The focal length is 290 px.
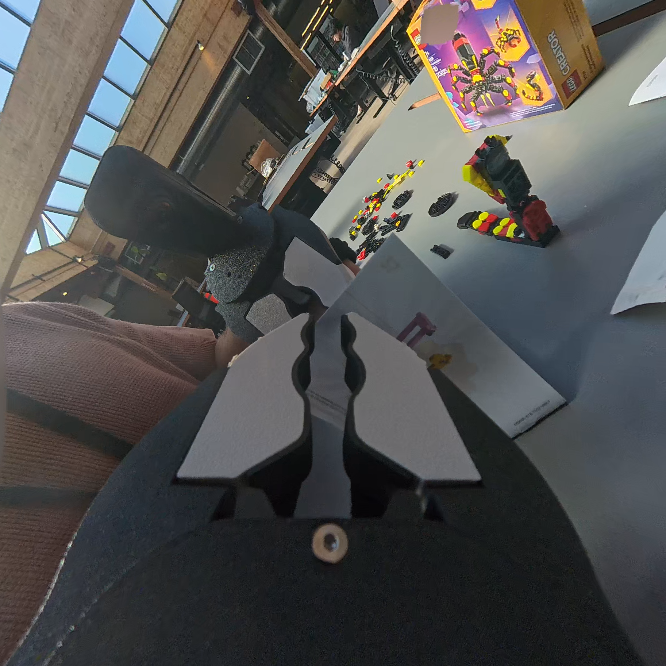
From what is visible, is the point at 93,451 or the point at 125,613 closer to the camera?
the point at 125,613

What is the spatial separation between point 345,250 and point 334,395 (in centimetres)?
12.0

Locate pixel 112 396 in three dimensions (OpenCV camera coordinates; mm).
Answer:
(-224, 65, 295)

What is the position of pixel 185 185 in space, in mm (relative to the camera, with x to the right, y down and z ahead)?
(-87, -87, 174)

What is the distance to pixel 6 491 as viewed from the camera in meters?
0.21

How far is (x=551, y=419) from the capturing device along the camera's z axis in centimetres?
16.2

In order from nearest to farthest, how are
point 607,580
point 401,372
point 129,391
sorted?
point 401,372 → point 607,580 → point 129,391

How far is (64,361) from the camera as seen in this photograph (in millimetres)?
288

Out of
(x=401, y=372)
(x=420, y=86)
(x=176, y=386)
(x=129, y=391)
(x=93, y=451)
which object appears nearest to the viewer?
(x=401, y=372)

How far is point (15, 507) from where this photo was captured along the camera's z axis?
0.21 metres

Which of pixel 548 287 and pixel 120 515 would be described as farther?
pixel 548 287

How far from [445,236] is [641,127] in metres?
0.15

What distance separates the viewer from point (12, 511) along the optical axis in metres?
0.21

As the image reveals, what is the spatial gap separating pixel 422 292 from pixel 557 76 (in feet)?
0.95

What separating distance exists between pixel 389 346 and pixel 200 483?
0.07 m

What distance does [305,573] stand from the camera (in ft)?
0.15

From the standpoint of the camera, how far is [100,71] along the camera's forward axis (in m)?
3.39

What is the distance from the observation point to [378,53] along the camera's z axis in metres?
3.45

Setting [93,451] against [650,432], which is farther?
[93,451]

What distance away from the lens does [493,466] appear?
0.07 metres

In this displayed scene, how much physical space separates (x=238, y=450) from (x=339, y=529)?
0.03 meters

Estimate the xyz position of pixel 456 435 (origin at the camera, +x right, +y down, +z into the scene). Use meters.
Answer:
(0.031, 0.026, 0.073)

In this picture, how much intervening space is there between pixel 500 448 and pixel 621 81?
0.36 metres
